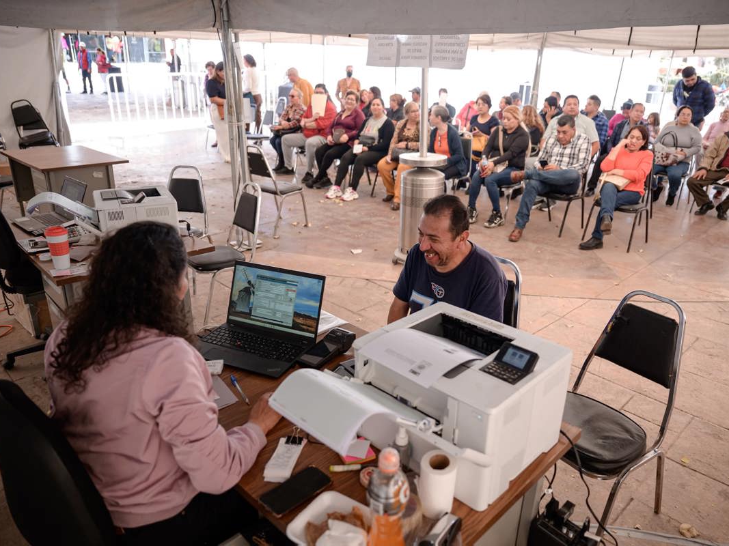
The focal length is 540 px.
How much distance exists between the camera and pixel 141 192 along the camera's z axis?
327cm

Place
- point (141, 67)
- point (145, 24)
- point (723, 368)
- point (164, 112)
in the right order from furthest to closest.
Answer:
point (141, 67) → point (164, 112) → point (145, 24) → point (723, 368)

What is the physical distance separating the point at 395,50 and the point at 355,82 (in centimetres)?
574

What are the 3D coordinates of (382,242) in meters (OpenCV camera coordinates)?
(0.20, -0.32, 5.69)

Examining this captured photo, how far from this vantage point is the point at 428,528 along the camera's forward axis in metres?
1.23

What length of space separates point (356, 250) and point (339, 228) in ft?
2.56

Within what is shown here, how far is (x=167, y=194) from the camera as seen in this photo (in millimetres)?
3266

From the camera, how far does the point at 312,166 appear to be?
8.21 m

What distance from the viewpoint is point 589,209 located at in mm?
7092

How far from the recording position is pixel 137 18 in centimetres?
420

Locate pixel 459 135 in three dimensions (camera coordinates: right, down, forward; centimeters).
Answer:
(118, -171, 667)

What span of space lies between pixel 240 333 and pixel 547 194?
180 inches

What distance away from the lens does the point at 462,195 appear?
7.70 meters

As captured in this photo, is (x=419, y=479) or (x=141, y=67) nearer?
(x=419, y=479)

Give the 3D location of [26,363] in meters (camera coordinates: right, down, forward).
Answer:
(-2.10, 0.56, 3.42)

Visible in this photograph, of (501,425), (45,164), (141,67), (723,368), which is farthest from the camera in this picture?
(141,67)

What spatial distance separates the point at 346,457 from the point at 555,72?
15.4 m

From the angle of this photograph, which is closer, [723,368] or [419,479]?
[419,479]

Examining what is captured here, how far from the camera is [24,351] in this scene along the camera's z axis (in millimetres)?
3361

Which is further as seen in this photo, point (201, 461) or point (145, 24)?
point (145, 24)

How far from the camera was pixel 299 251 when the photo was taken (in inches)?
210

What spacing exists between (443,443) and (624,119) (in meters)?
7.91

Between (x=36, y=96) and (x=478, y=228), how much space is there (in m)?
7.37
